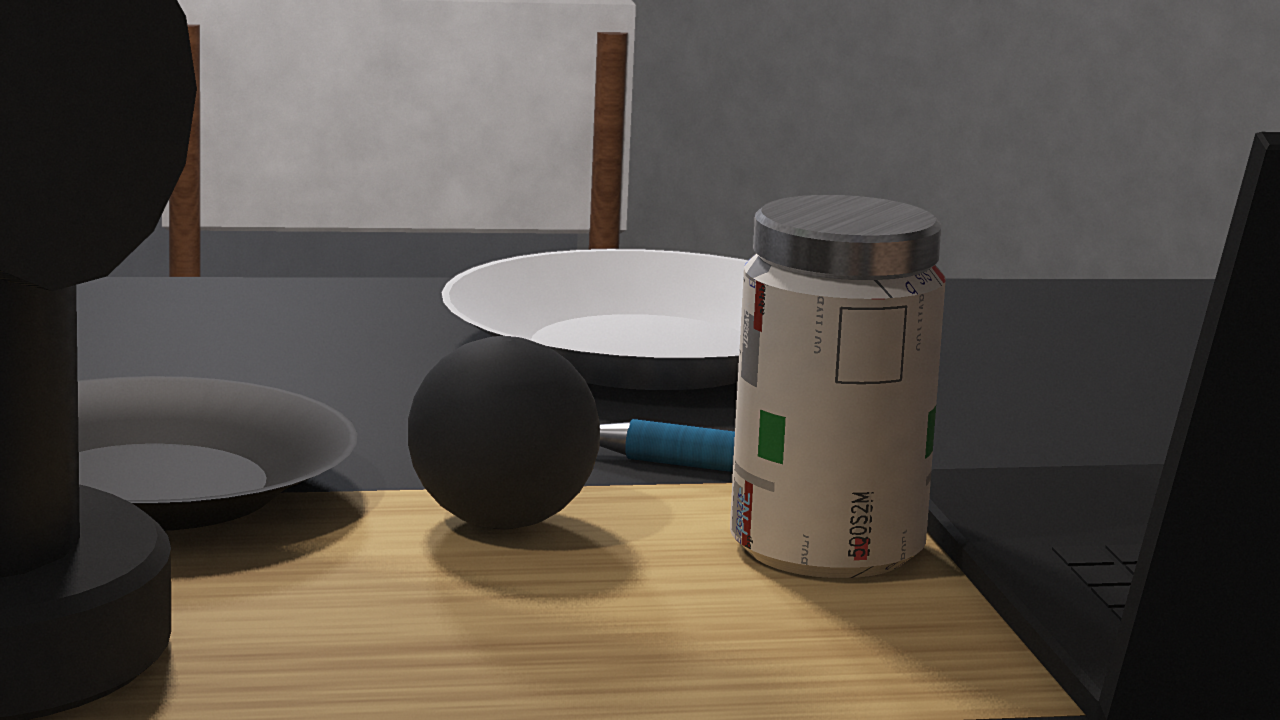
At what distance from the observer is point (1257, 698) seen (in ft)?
2.71

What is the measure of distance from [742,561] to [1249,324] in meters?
0.26

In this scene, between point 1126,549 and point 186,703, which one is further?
point 1126,549

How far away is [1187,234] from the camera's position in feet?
13.94

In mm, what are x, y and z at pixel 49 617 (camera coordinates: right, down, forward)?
(-167, 73, 797)

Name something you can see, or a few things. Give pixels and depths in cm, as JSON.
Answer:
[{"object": "jar", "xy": [837, 385], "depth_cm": 92.0}, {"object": "plate", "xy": [203, 444], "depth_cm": 103.9}]

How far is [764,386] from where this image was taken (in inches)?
36.71

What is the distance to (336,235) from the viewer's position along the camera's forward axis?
4.46m

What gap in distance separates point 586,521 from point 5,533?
24.1 cm

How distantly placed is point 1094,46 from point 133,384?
11.071ft

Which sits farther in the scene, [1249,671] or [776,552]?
[776,552]

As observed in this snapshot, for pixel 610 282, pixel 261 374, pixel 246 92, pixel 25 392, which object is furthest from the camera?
pixel 246 92

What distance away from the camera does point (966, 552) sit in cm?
94.5

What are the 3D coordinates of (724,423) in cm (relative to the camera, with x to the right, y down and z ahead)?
(3.3, 2.5, 110.7)

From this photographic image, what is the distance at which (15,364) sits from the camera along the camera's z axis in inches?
31.55

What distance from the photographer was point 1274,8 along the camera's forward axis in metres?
4.09

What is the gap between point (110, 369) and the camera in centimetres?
114.3

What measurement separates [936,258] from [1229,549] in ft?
0.60
